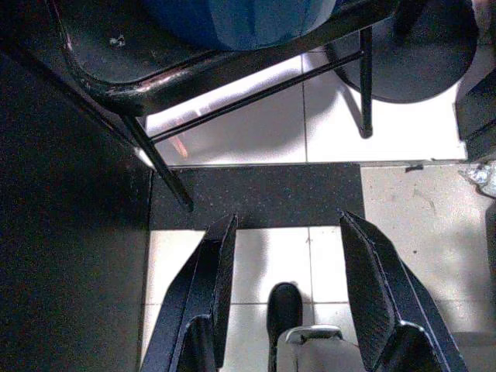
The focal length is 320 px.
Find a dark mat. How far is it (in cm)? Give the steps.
Location: (256, 194)
Endpoints: (153, 200), (361, 193)
Span in pixels = sqrt((361 - 153)**2 + (200 - 193)**2) = 208 px
Physical span ~ 43.9 cm
Distance from the camera = focal length * physical span / span in pixels = 320 * 43.9 / 208 = 67.5 cm
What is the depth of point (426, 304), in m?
0.07
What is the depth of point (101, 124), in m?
0.51
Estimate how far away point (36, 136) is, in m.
0.35
